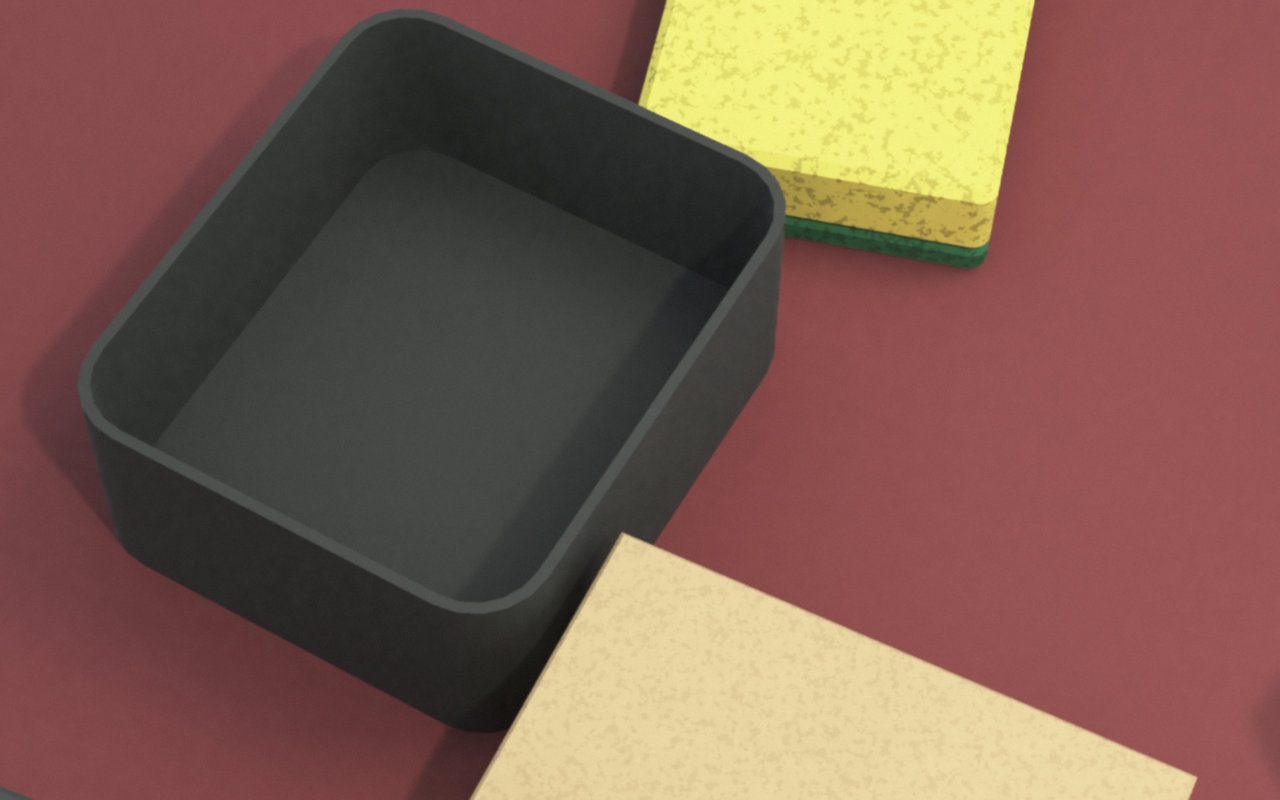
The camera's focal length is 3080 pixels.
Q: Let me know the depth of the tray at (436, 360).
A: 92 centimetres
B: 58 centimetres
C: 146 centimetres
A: B
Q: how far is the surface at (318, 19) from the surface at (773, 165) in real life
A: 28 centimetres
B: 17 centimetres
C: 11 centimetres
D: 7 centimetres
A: C
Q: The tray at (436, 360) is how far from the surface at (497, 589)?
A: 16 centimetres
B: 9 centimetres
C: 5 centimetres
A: C
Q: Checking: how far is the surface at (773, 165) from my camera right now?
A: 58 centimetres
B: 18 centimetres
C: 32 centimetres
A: A
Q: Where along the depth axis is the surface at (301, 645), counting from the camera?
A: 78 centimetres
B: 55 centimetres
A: B
